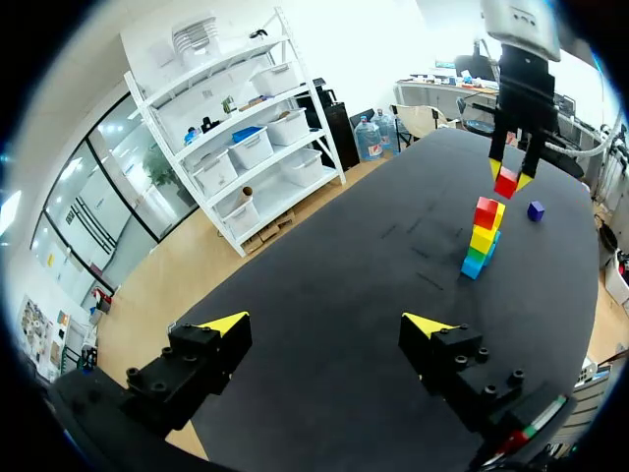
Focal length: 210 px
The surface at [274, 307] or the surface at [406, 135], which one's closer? The surface at [274, 307].
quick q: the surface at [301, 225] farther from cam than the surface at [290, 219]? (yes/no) No.
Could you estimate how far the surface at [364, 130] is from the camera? 74.4 in.
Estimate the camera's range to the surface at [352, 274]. 13.8 in.
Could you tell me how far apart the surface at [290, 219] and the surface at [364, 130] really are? 47.0 in.
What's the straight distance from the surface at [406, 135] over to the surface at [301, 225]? 68.9 in.
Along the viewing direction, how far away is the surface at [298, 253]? 16.8 in.
